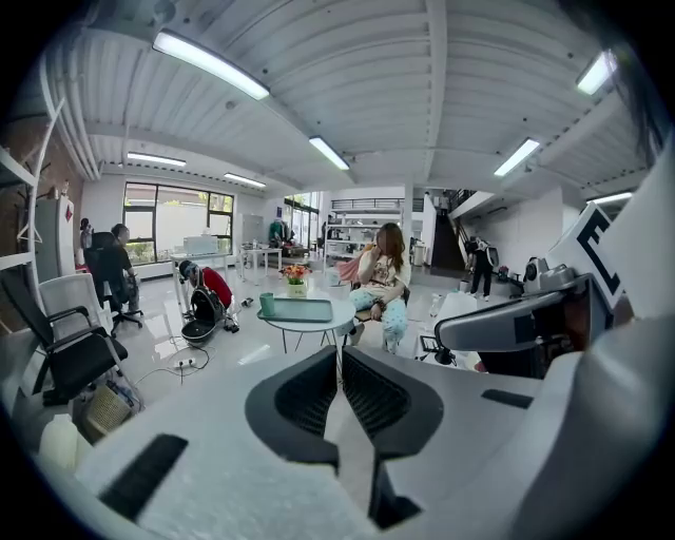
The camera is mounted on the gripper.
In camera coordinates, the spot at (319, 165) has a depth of 3372 millimetres.
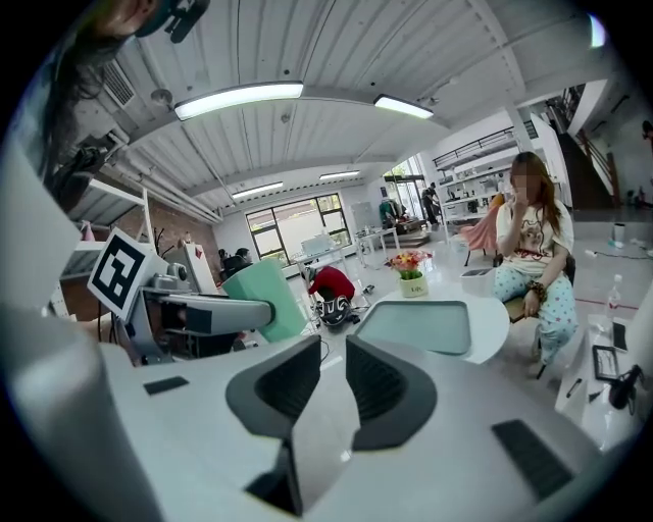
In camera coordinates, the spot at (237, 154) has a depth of 2132 millimetres.
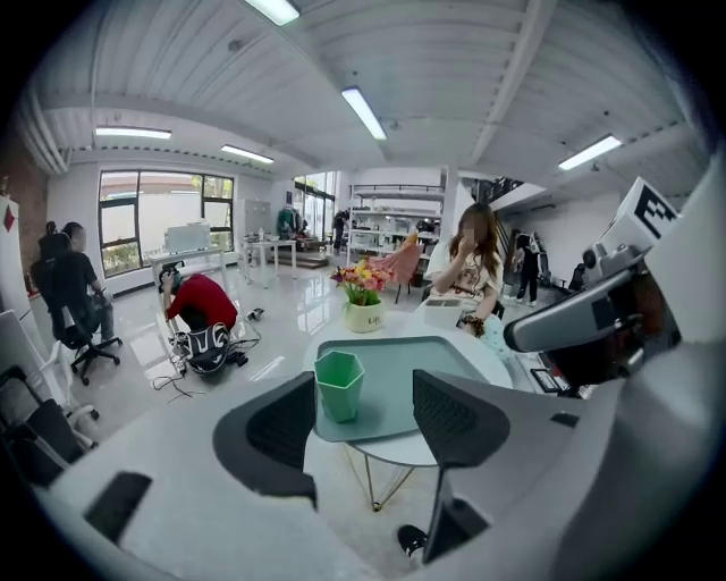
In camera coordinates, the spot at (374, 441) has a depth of 190 millimetres.
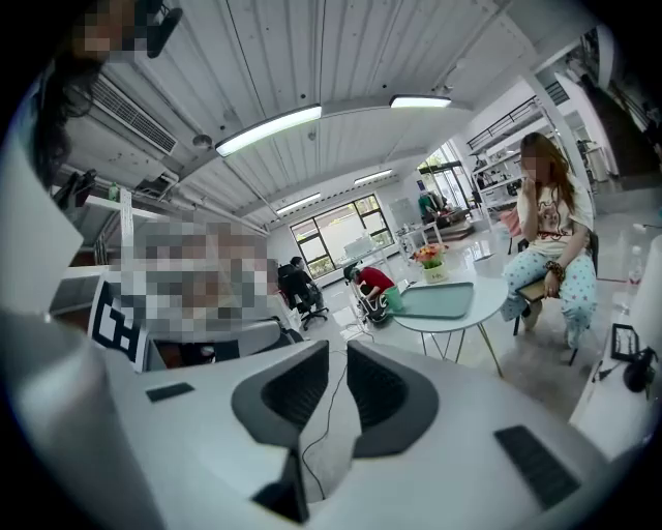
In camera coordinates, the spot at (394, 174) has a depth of 4666 millimetres.
